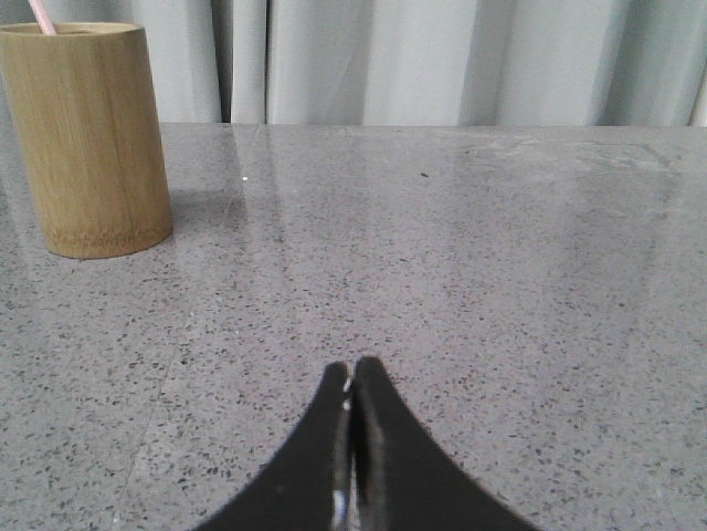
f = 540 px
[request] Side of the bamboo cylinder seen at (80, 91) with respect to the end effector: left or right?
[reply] left
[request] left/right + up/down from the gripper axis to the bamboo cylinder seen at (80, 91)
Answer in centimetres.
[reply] left: 14.5; up: 4.9
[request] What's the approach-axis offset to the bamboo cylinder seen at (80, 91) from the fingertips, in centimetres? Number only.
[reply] 19.9
